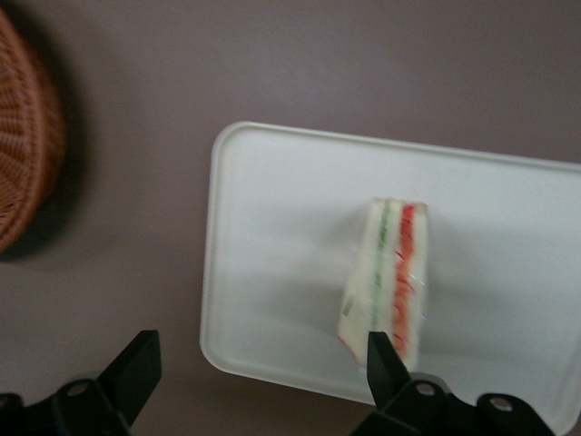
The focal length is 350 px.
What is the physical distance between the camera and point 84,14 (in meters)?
0.33

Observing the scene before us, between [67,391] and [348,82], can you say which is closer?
[67,391]

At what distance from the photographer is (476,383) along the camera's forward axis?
34.9cm

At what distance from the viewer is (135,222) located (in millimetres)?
374

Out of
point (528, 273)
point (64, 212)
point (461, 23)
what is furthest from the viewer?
point (64, 212)

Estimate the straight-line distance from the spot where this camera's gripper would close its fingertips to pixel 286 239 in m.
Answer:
0.19

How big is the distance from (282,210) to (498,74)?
0.22 m

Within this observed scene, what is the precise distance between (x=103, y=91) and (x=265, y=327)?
29.1 centimetres

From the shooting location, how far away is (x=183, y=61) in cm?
32.9

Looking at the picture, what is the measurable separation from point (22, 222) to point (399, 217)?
34.7 cm

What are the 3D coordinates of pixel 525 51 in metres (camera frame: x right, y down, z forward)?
(0.187, -0.138, 0.281)

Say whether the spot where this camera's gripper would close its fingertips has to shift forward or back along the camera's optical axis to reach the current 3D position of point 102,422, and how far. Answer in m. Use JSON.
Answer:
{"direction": "back", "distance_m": 0.079}

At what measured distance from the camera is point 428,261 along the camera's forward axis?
330 mm

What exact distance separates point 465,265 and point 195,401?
0.34 m

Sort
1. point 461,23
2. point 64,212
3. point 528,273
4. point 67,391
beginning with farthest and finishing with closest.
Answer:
point 64,212 > point 528,273 > point 461,23 > point 67,391

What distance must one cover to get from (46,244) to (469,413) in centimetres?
44.7

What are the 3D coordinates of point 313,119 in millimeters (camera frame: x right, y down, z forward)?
(19, -94, 321)

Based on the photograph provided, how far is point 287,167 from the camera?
333mm

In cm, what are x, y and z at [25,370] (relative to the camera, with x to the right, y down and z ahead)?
(-34.0, 18.8, 44.7)

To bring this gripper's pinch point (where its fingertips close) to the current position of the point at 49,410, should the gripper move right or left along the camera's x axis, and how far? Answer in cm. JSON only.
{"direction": "left", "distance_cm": 5.6}

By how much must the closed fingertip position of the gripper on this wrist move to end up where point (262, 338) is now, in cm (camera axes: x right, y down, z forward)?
(-2.0, 7.2, 21.5)

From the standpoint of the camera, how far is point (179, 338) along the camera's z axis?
398 mm

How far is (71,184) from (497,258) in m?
0.43

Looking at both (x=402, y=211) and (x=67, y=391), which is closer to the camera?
(x=67, y=391)

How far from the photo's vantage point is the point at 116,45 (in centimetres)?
33.5

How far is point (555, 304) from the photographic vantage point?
0.32 metres

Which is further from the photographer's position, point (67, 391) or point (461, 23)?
point (461, 23)
